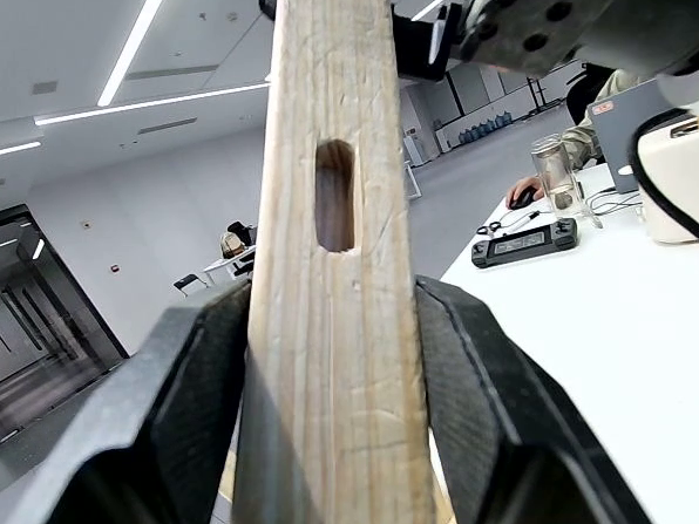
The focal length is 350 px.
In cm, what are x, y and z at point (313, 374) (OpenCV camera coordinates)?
(-0.8, 2.4, 7.6)

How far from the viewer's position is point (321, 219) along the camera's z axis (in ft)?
0.323

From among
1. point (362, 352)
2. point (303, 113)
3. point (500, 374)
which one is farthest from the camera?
point (303, 113)

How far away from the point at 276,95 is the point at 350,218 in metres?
0.042

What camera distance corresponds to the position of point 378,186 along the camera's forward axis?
0.315 ft

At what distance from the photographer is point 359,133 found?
0.335ft

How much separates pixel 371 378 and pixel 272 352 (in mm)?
22

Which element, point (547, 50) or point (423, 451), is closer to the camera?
point (423, 451)

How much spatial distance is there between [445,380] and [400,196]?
4.9 cm

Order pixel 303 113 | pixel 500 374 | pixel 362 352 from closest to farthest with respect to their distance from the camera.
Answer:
pixel 500 374 → pixel 362 352 → pixel 303 113

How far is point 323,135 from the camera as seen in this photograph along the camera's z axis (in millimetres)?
101

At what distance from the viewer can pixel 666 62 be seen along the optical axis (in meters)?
0.141

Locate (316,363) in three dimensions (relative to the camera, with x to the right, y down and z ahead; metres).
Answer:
(-0.007, 0.022, 0.077)

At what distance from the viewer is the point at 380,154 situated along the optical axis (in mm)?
100

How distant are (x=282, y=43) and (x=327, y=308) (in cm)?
8.4

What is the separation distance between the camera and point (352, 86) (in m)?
0.108

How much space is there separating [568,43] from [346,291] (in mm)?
119

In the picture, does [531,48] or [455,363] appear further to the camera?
[531,48]

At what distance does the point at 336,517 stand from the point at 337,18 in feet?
0.450

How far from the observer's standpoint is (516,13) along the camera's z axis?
4.63 inches

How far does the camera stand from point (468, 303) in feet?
0.237

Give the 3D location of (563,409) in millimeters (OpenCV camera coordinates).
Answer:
(33, 23, 54)
